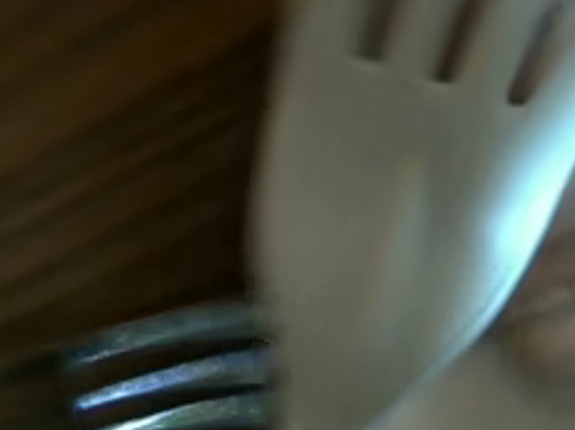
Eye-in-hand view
Query: Estimate depth: pixel (x=1, y=101). (in centimetres) Tell me briefly.
Result: 7.7 cm from the camera.
Query: i need the depth for pixel (x=130, y=164)
(in centimetres) Tell me briefly.
Result: About 7.9 cm.
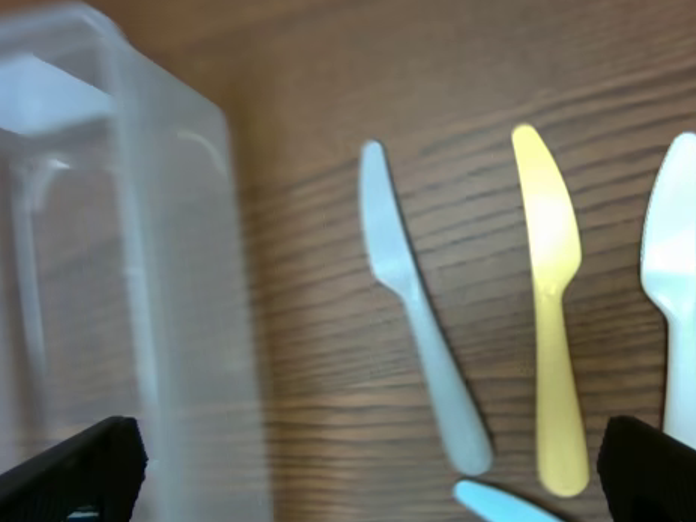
Query: Estimate depth: pixel (x=8, y=91). (in centimetres) Tell me briefly.
Result: 24.9 cm from the camera.
Query: i need the depth for pixel (x=423, y=33)
(in centimetres) Tell me briefly.
Result: About 24.7 cm.
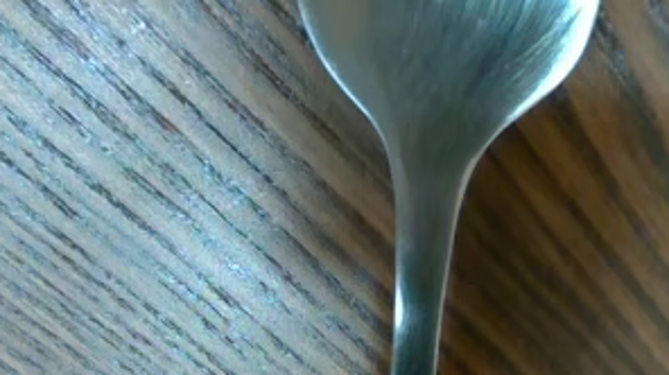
Query: Estimate depth: pixel (x=297, y=127). (in centimetres) Tell me briefly.
Result: 6.9 cm from the camera.
Query: i need the depth for pixel (x=66, y=21)
(in centimetres) Tell me briefly.
Result: About 6.8 cm.
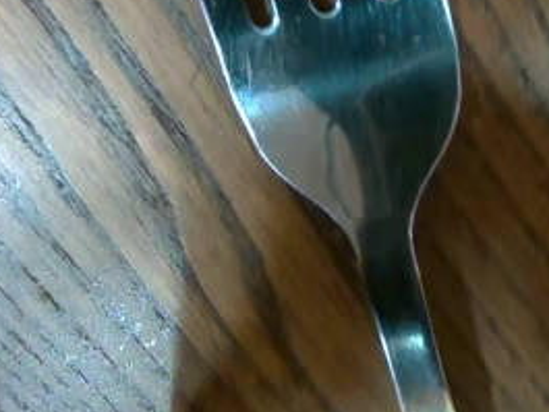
Query: Estimate depth: pixel (x=177, y=25). (in centimetres) Tell me briefly.
Result: 7.5 cm from the camera.
Query: i need the depth for pixel (x=407, y=40)
(in centimetres) Tell me briefly.
Result: About 7.1 cm.
